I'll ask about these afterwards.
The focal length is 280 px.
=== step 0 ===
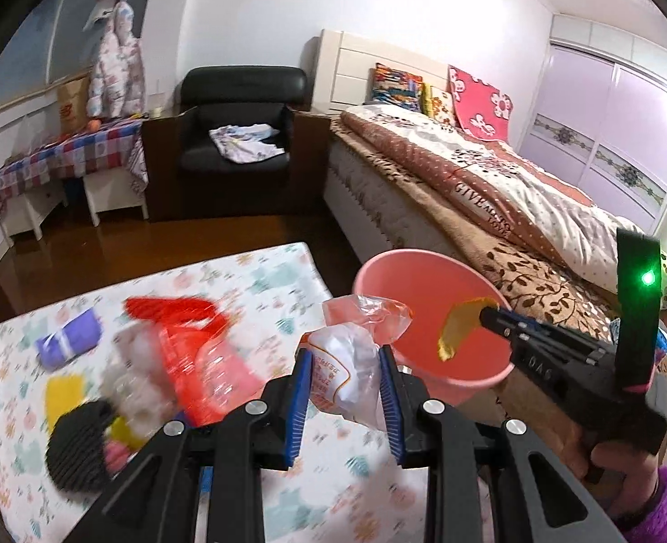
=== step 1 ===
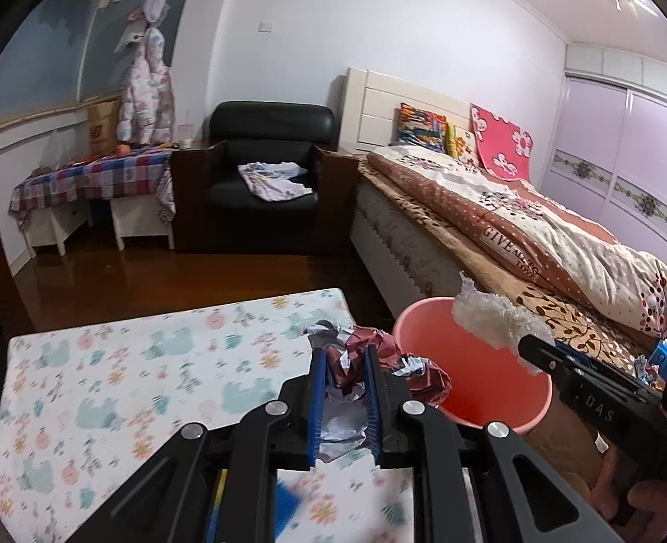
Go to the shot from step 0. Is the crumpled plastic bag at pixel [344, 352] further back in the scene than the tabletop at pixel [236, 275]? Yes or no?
No
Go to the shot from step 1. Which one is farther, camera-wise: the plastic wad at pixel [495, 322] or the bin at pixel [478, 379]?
The bin
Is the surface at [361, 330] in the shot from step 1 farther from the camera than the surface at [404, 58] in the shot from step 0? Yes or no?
No
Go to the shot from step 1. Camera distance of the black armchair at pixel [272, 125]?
1522 millimetres
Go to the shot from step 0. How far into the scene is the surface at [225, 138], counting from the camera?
1162 millimetres
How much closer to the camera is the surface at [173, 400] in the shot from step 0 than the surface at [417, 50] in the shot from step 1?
1344 millimetres
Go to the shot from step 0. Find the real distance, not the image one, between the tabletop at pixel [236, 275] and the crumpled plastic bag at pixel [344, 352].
255 millimetres
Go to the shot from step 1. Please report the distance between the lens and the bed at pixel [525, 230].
541 millimetres
